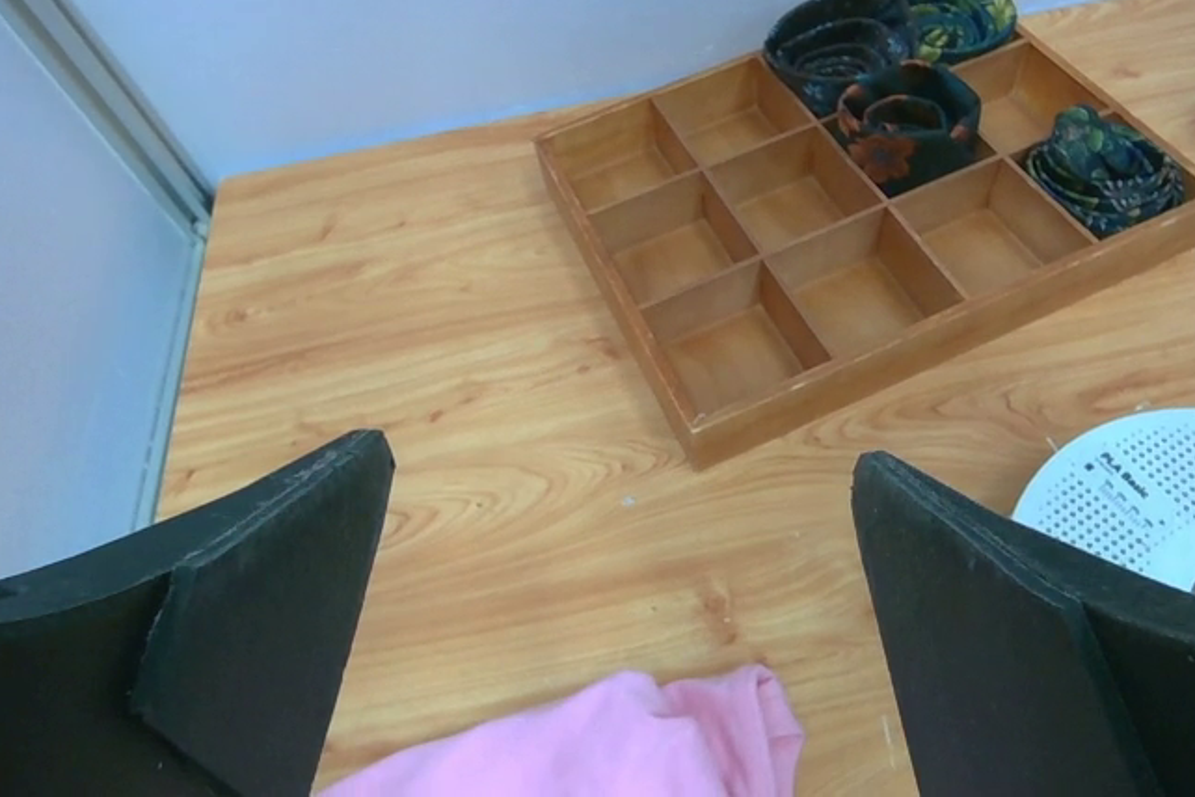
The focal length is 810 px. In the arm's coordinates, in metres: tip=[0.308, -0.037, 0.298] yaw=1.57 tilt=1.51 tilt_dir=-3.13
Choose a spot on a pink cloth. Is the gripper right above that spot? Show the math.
Pink cloth: at (698, 736)
Where the gripper would land: (707, 740)
Offset right in the image ≈ -0.003 m
Offset up in the image ≈ 0.001 m
Image right, in the arm's axes = (cos(yaw), sin(yaw)) = (cos(1.57), sin(1.57)) = (0.001, 1.000)
Image up, in the arm's axes = (-sin(yaw), cos(yaw)) = (-1.000, 0.001)
Move = offset right × image right + offset up × image up = -0.003 × (0.001, 1.000) + 0.001 × (-1.000, 0.001) = (-0.001, -0.003) m
Goal = tip + move = (0.308, -0.037) + (-0.001, -0.003) = (0.307, -0.040) m
Length of the move = √((-0.001)² + (-0.003)²) = 0.003 m
Lined up (within 0.02 m)? 0.003 < 0.02, so yes
